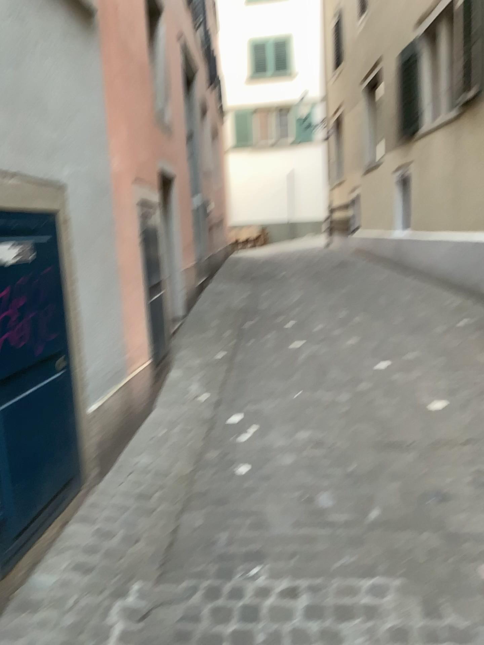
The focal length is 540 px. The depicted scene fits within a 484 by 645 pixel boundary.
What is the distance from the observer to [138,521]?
240 centimetres

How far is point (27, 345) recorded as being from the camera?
204 centimetres

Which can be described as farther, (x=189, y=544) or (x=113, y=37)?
(x=113, y=37)

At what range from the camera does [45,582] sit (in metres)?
2.00

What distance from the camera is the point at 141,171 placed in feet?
12.2

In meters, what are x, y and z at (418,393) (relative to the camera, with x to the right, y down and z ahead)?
(1.20, 0.50, 3.70)

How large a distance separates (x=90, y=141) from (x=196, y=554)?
6.58ft

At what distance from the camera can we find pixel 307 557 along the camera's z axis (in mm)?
2141

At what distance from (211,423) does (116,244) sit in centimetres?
126

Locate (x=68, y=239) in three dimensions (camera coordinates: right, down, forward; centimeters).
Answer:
(-78, -36, 241)

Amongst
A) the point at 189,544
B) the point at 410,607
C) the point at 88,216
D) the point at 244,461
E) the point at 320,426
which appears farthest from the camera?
the point at 320,426

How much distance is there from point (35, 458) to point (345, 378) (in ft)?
8.41

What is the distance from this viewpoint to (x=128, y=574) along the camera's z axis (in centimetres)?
208

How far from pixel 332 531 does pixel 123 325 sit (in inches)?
63.0

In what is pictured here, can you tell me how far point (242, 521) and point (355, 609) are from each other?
68 cm

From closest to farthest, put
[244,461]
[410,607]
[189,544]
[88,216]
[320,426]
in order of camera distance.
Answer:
[410,607], [189,544], [88,216], [244,461], [320,426]

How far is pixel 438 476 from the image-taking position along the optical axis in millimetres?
2650

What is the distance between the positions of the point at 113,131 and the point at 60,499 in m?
1.92

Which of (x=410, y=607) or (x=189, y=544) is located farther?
(x=189, y=544)

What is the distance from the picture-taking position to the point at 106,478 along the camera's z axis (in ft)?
8.84

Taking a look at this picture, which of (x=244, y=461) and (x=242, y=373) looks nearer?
(x=244, y=461)

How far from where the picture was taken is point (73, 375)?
2422 mm

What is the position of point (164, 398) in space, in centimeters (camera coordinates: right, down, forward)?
(-56, 55, 380)
